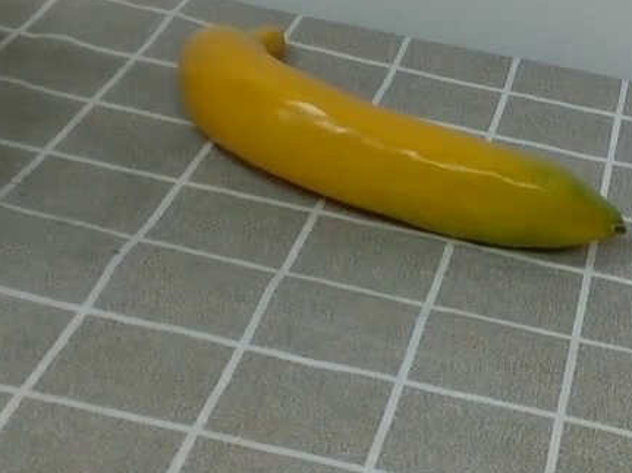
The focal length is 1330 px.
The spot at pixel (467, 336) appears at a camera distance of 16.7 in.
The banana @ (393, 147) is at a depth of 18.2 in.
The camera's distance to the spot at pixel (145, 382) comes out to 15.7 in.
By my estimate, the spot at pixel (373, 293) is 17.4 in from the camera.
